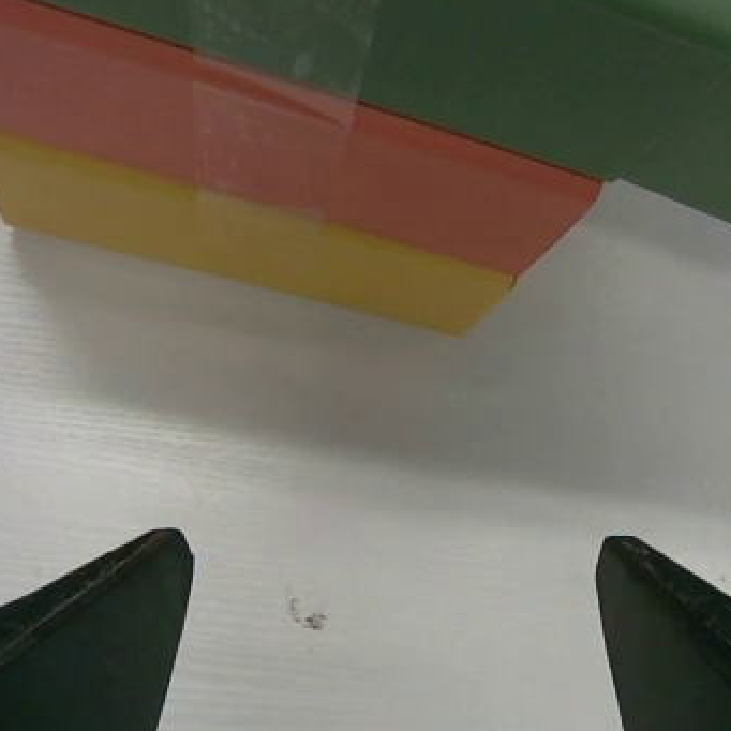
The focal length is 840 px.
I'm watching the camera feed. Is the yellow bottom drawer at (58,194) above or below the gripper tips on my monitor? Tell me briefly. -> The yellow bottom drawer at (58,194) appears above the gripper tips in the picture.
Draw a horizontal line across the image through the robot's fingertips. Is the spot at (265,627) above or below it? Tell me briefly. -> The spot at (265,627) appears below the robot's fingertips in the image.
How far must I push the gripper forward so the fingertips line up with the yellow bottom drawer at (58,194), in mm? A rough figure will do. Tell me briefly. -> 175mm more.
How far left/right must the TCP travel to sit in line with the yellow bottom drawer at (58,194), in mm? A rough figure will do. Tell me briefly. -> 124mm to the left, more or less.
